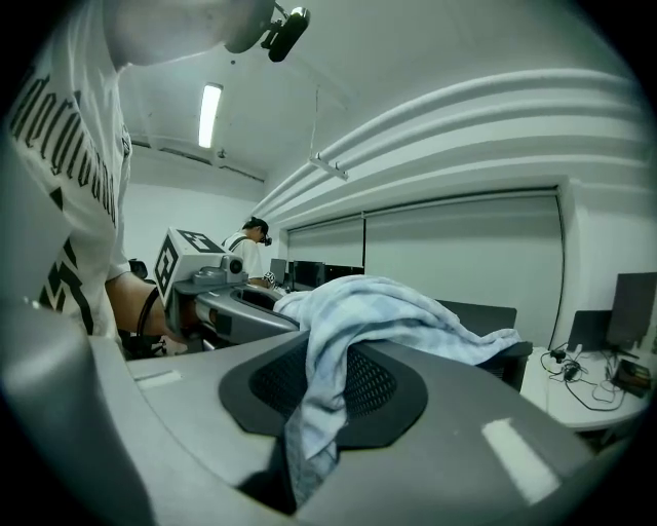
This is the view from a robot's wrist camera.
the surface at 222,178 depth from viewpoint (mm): 2653
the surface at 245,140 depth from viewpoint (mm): 1995
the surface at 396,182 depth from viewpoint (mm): 1162
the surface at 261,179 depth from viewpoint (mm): 3183
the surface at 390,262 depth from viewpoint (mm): 1394
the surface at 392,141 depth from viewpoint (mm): 795
